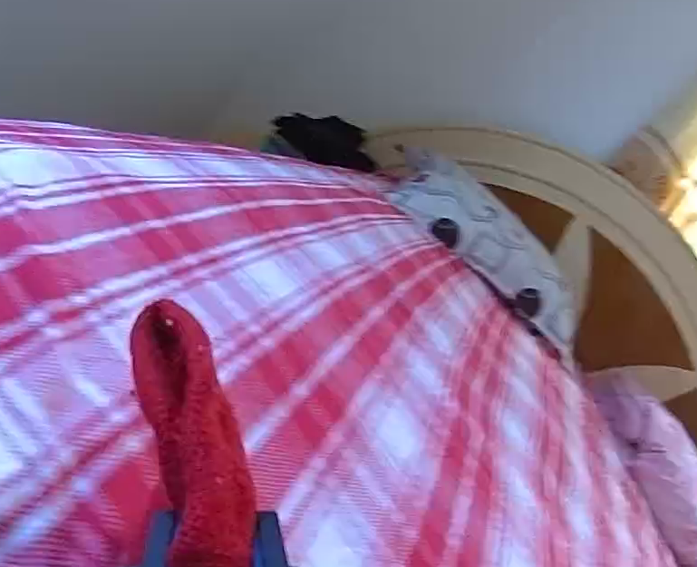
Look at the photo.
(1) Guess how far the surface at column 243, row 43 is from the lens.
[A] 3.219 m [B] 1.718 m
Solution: [B] 1.718 m
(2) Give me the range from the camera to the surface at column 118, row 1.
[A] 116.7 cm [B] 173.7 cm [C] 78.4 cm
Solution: [A] 116.7 cm
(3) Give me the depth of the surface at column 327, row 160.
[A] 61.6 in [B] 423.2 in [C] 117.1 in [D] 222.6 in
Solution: [A] 61.6 in
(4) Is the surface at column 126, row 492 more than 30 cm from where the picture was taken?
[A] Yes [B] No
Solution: [B] No
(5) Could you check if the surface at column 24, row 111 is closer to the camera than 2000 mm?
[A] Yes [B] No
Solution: [A] Yes
